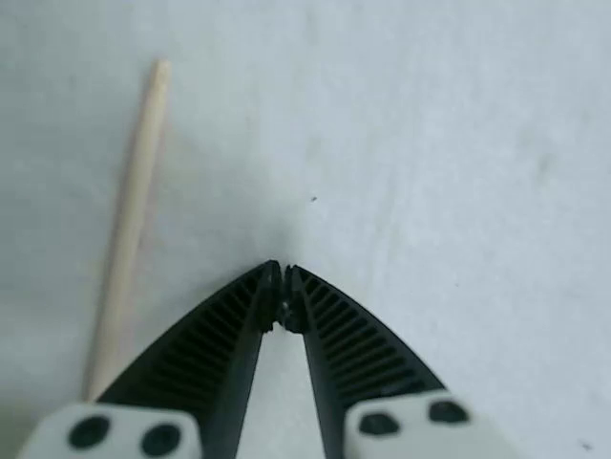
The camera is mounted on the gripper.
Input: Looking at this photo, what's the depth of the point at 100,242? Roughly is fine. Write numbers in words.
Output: One hundred twenty-nine millimetres
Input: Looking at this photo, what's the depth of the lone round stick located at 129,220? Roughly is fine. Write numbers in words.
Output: One hundred twenty-seven millimetres
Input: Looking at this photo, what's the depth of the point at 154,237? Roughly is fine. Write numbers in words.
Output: One hundred thirty-three millimetres
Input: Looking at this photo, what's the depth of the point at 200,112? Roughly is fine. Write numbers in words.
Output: One hundred twenty-eight millimetres
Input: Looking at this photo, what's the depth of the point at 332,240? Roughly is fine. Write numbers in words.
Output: One hundred fifty millimetres
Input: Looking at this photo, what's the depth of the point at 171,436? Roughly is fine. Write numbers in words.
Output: Seventy-one millimetres
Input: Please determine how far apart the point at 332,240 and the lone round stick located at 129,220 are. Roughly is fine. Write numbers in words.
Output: Sixty-five millimetres
